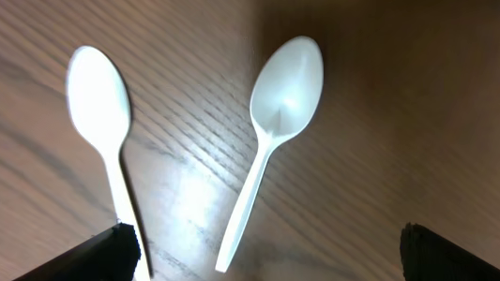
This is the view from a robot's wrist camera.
> Test item: indicate whether the white utensil handle located at (241, 212) is located left or right of the gripper. Answer in a sentence.
Relative to my fingers, the white utensil handle located at (241, 212) is on my left.
> Please estimate how far the white utensil handle located at (241, 212) lies ahead of the gripper tips along its pointing axis. Round it. Answer in a sentence.
To be level with the white utensil handle located at (241, 212), the gripper must still advance 9 centimetres.
> How far ahead of the fingertips is the spoon located at (287, 90), measured along the gripper's pointing direction? Round it. Answer in a sentence.
The fingertips would draw even with the spoon located at (287, 90) after a forward move of 10 centimetres.
> Is the gripper's aim off the spoon located at (287, 90) by no more than 5 centimetres? (Y/N)
Y
